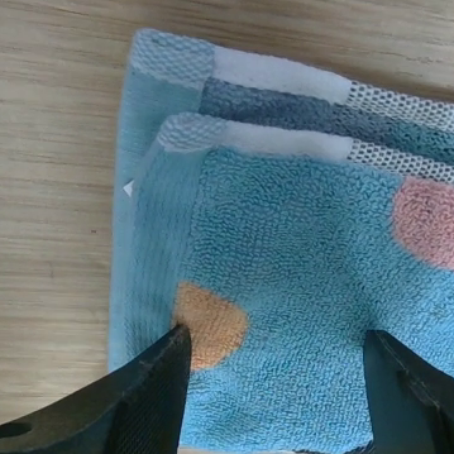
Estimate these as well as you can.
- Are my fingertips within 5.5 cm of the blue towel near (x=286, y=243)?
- yep
